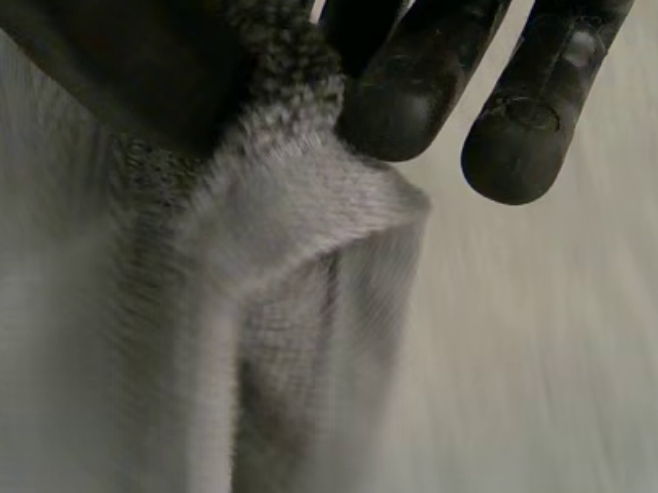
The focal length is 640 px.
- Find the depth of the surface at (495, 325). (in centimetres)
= 60.5
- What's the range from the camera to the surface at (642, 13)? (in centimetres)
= 50.9
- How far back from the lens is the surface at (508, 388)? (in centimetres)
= 61.7
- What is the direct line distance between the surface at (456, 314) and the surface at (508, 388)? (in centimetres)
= 8.6
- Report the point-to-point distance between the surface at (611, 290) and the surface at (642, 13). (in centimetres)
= 23.5
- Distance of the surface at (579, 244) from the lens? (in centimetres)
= 56.8
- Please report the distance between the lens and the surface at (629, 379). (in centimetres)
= 58.7
